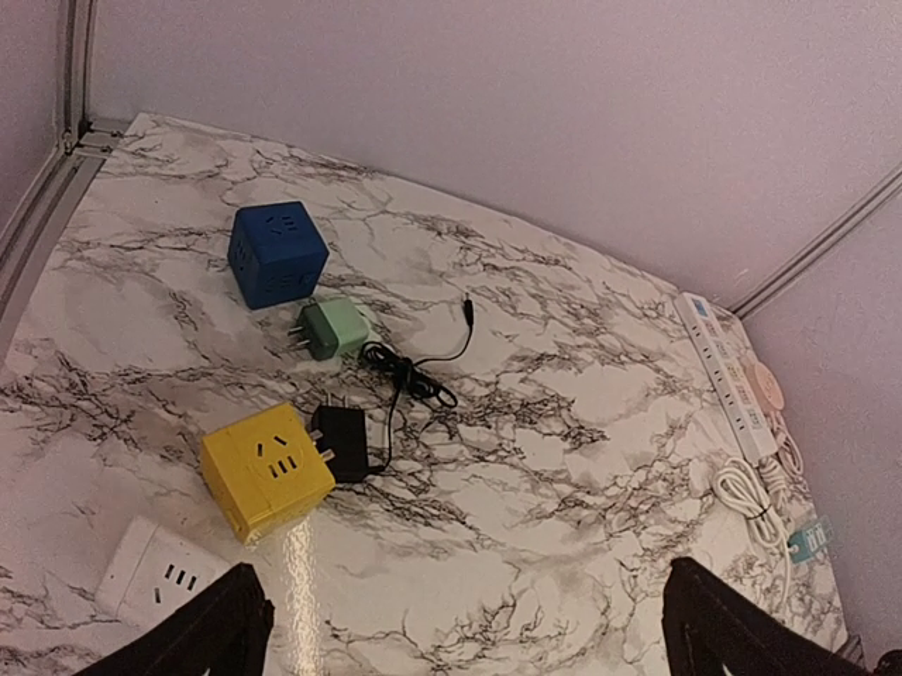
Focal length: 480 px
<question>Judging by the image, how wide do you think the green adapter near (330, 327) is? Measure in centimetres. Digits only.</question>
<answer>5.5</answer>
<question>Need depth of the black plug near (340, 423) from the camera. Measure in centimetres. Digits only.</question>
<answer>31.8</answer>
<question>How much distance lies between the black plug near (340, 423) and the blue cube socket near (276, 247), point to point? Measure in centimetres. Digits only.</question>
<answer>13.7</answer>
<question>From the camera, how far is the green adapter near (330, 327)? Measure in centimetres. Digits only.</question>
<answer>35.6</answer>
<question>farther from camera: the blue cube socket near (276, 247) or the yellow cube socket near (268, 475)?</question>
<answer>blue cube socket</answer>
